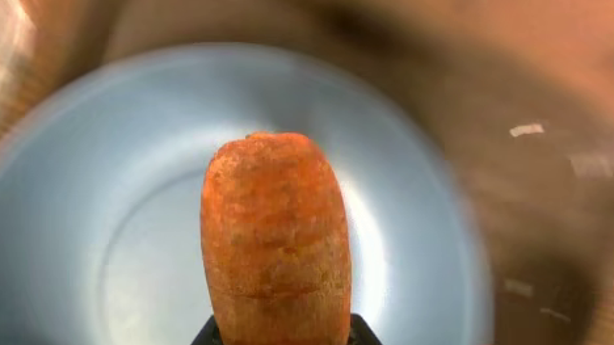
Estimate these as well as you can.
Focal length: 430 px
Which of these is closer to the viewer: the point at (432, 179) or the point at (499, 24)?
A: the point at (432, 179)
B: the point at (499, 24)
A
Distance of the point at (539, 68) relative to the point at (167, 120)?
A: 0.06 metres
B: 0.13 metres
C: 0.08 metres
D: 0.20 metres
D
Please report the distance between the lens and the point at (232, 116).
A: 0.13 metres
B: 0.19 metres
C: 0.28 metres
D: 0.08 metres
B
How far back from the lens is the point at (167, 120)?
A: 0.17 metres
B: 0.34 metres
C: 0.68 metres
A
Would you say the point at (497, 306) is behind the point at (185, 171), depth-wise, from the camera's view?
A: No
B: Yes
B
